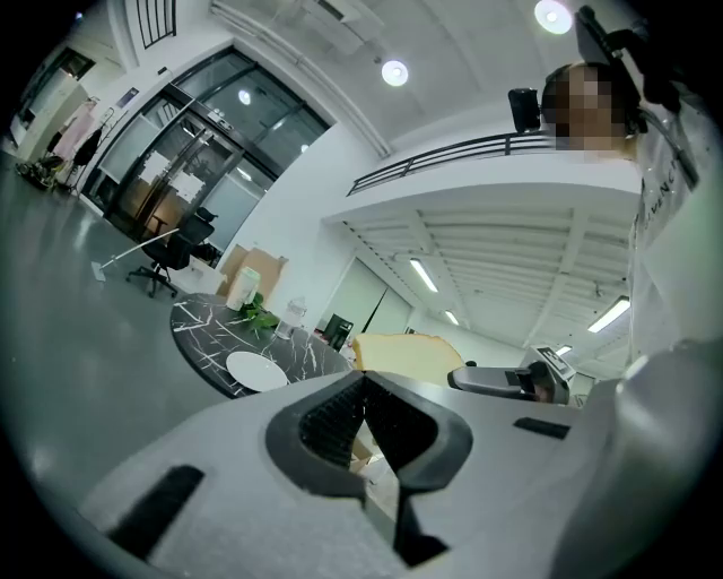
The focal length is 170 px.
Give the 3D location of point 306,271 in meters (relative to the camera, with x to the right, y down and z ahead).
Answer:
(-1.216, -0.366, 3.600)

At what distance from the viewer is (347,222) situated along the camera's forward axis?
12.211 feet

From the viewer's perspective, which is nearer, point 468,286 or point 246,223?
point 246,223

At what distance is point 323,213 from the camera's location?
3512 millimetres

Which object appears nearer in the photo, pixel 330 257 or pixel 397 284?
pixel 330 257

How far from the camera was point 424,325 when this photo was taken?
6.439 meters

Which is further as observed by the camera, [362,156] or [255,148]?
[362,156]

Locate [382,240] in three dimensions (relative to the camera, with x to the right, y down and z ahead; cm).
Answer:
(43.8, -107.7, 369.2)

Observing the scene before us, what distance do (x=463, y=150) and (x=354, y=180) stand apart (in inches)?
102.99

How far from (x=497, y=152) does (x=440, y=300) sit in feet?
13.534

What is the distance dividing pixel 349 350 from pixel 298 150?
16.727 ft

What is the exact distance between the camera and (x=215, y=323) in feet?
1.416

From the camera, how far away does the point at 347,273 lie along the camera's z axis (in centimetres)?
443.2

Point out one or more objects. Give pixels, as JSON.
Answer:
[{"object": "bread", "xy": [407, 354]}]

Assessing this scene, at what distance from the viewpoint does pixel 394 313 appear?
233.48 inches

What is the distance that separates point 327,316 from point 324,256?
1567 millimetres

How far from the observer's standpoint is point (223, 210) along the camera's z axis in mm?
2537

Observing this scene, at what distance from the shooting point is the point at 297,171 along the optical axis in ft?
9.743
